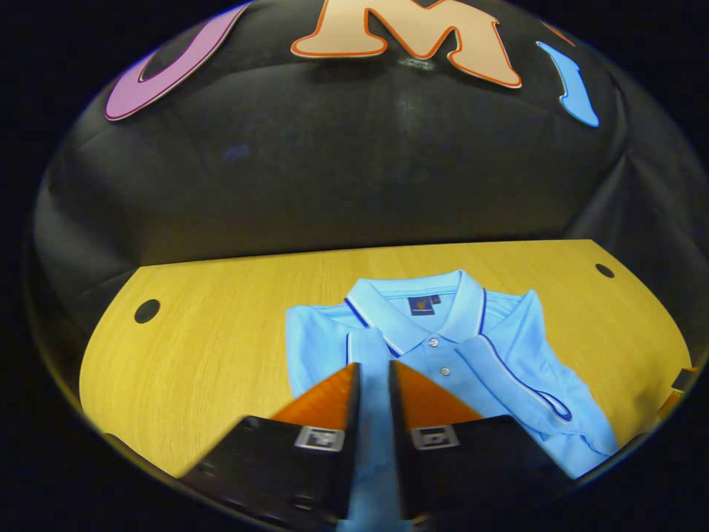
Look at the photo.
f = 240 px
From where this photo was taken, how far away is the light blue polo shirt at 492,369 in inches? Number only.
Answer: 6.0
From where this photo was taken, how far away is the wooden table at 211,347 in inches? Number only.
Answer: 7.7
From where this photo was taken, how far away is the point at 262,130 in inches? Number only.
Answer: 8.4
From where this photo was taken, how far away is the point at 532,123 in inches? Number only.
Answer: 8.5
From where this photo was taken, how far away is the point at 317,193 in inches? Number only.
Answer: 11.0
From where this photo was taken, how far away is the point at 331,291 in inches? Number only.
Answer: 10.7
